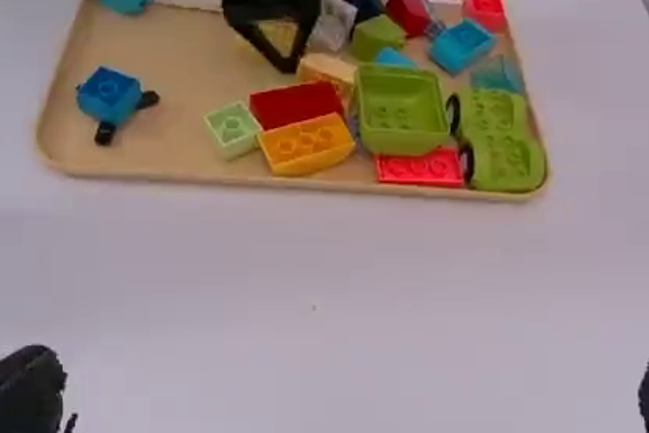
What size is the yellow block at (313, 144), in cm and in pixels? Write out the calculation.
Real span ≈ 6.3 cm
Endpoints: (266, 157), (351, 135)
Span in the image = √((351 - 266)² + (157 - 135)²) = 88 px
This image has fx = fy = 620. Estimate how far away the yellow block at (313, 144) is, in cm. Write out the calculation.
Distance = focal length × real span / span in the image = 620 × 6.3 / 88 = 44.4 cm
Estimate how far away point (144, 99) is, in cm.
45.5
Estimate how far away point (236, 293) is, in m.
0.39
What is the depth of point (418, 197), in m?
0.45
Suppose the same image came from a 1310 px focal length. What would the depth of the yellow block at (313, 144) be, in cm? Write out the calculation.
Distance = focal length × real span / span in the image = 1310 × 6.3 / 88 = 93.8 cm
